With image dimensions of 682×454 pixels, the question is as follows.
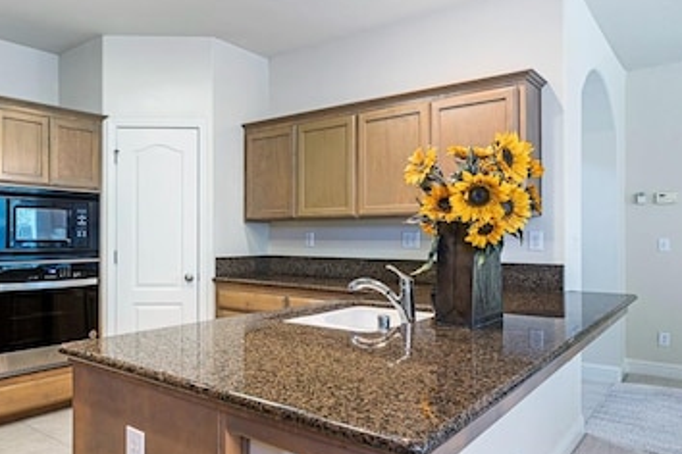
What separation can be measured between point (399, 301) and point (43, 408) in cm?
286

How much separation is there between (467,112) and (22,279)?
9.87ft

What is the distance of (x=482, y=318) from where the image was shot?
202 cm

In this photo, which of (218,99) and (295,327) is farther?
(218,99)

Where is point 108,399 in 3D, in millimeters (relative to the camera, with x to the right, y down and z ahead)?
(-617, 459, 1359)

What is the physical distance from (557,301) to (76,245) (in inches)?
120

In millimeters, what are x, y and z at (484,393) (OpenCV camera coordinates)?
(276, 334, 1151)

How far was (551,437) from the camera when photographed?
3.08 meters

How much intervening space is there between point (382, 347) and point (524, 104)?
2133 mm

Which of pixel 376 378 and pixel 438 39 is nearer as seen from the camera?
pixel 376 378

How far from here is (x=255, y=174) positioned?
433 cm

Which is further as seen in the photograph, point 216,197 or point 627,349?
point 627,349

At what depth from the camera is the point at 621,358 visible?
17.1 ft

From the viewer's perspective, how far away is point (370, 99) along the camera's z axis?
399 centimetres

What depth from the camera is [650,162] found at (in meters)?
5.38

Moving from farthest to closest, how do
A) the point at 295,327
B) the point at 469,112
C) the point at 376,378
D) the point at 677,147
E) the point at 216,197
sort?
the point at 677,147 > the point at 216,197 > the point at 469,112 > the point at 295,327 > the point at 376,378

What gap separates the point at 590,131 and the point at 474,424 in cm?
455

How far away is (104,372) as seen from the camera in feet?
4.52

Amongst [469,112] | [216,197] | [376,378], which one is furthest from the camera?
[216,197]

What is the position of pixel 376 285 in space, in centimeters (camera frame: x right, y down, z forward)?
(11, 20, 192)

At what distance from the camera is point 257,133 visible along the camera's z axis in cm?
433

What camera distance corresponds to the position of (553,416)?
3.11 meters

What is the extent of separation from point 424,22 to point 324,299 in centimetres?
200
